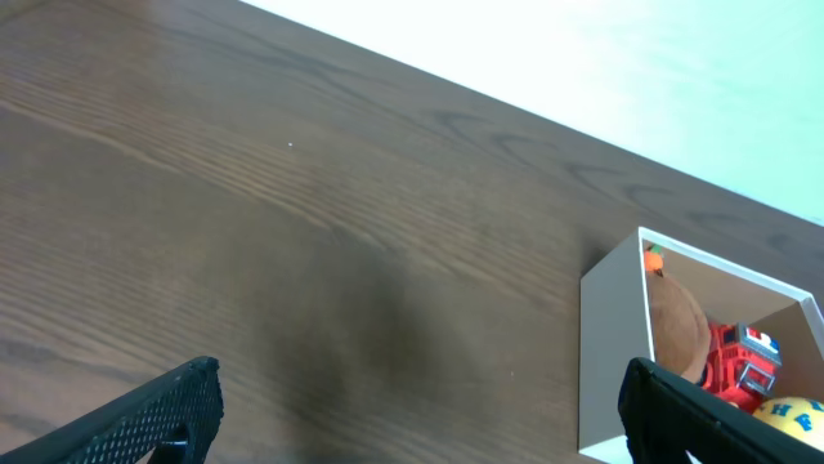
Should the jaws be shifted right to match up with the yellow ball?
Yes
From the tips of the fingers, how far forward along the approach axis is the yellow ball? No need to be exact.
Approx. 6 in
